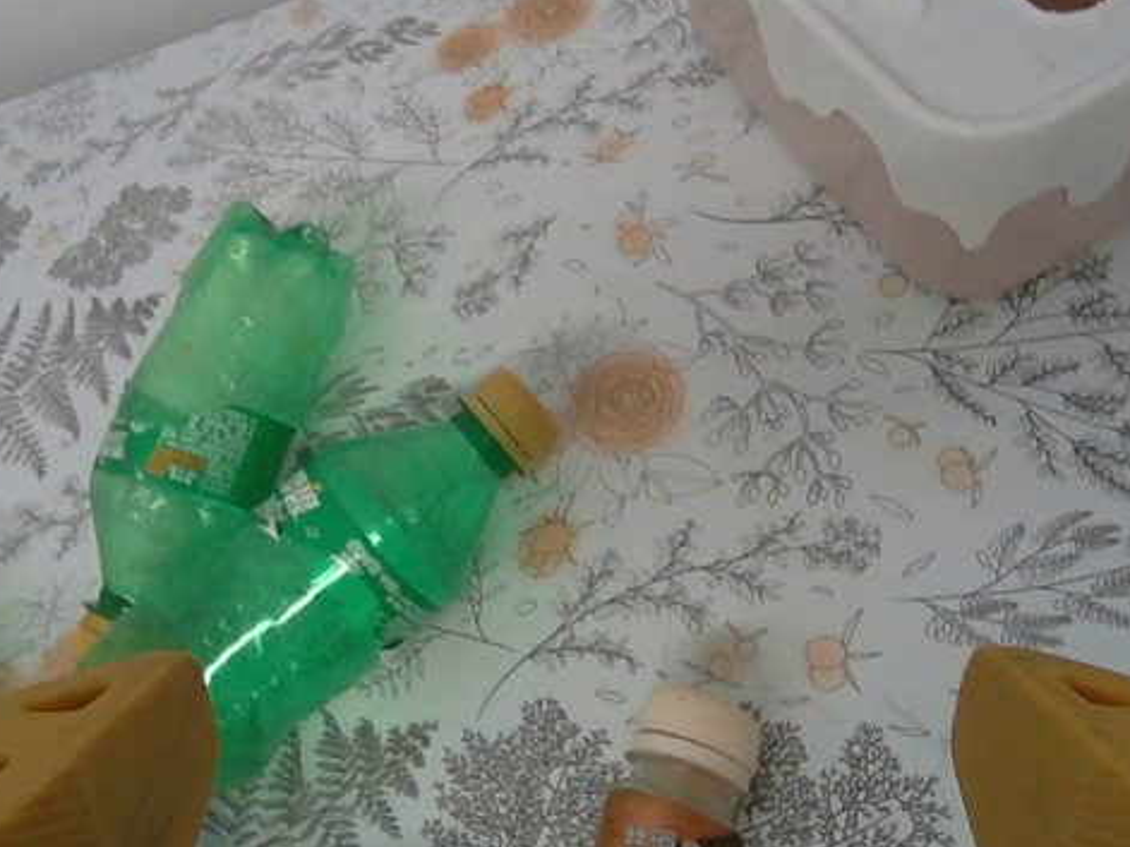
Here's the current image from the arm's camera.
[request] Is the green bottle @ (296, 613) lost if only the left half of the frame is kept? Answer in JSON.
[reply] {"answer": "no"}
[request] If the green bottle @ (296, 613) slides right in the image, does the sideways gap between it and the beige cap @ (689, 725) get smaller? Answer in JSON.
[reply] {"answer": "yes"}
